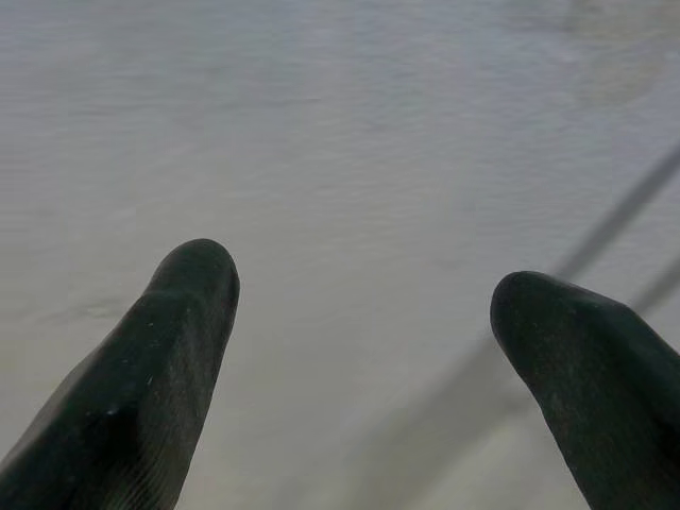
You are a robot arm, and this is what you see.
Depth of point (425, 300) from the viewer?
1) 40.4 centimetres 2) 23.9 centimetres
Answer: 2
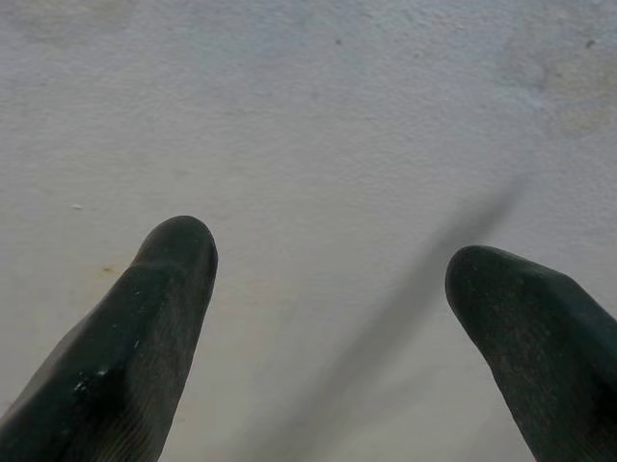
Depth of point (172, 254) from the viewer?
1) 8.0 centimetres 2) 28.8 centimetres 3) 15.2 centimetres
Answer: 1
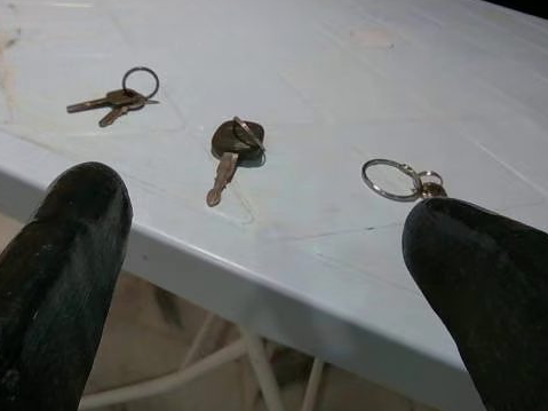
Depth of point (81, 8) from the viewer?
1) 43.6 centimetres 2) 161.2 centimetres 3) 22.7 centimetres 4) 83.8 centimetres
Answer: 1
